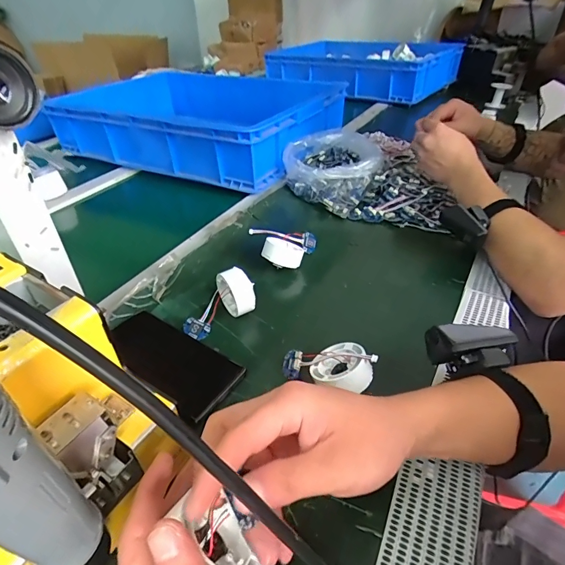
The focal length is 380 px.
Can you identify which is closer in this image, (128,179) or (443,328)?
(443,328)

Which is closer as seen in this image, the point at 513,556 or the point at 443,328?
the point at 443,328

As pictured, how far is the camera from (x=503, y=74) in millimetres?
1136

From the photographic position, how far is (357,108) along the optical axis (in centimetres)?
123.2

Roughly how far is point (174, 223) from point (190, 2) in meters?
2.21

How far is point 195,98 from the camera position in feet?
3.63

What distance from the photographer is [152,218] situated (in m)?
0.89

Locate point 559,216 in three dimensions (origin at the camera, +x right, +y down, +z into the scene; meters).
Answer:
(0.698, -0.167, 0.958)

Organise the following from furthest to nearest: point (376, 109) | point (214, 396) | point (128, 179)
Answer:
point (376, 109), point (128, 179), point (214, 396)

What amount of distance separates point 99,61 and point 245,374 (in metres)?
2.17

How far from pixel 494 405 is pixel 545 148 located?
659 mm

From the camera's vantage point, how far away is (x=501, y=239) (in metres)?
0.47

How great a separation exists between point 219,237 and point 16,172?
27.6 centimetres

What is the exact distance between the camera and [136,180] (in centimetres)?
81.5

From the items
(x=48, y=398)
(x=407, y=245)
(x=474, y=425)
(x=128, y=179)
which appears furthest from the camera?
(x=128, y=179)

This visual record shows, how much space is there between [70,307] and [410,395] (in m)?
0.24

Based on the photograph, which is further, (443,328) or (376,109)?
(376,109)

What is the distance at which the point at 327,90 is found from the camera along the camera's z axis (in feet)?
2.83

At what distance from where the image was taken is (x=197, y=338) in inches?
16.58

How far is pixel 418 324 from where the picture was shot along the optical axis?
46.9 centimetres

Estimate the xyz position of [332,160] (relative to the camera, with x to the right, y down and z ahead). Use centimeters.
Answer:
(10.1, -24.4, 76.4)

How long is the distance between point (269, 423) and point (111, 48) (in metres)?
2.25

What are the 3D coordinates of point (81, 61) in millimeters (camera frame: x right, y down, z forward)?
(-1021, -1122, 1926)
